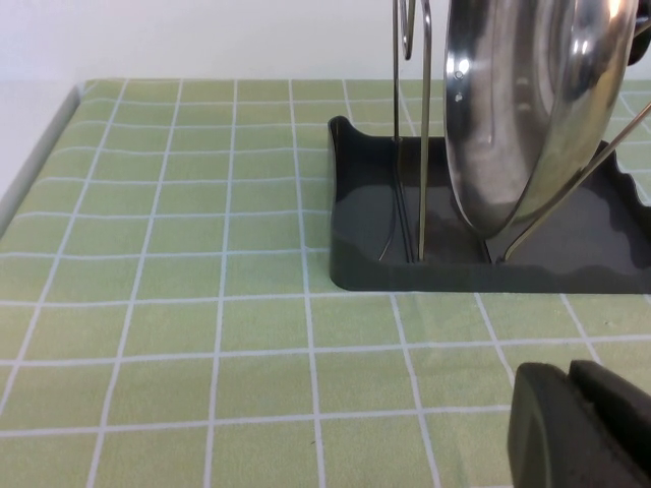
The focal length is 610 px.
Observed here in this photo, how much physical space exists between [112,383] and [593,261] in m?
0.317

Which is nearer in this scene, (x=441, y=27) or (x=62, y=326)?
(x=62, y=326)

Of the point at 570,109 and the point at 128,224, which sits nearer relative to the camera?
the point at 570,109

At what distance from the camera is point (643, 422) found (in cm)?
8.9

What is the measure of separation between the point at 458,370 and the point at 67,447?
0.206 meters

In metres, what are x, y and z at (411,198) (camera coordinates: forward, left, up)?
(0.480, -0.070, 0.042)

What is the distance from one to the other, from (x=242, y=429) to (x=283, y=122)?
13.56 inches

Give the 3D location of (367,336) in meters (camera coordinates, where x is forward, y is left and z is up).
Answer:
(0.362, -0.027, -0.050)

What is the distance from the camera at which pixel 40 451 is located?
30.2 cm

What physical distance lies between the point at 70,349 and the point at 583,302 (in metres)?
0.309

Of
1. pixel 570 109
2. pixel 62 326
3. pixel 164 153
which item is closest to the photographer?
pixel 570 109

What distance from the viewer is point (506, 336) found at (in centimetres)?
36.3

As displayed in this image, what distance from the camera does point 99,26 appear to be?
2.065 feet

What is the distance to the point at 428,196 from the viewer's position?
1.573 feet

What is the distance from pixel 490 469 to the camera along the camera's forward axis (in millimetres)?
296

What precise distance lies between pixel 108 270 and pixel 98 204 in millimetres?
84

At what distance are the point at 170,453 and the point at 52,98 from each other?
0.458 meters

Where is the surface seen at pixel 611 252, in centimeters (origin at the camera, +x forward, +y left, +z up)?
(42.8, -20.0, 0.0)

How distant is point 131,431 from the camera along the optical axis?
12.24 inches

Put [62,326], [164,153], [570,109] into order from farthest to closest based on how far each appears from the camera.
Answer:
[164,153], [62,326], [570,109]

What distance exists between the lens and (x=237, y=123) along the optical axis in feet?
1.905

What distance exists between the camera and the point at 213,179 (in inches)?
19.71

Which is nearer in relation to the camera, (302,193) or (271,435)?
(271,435)
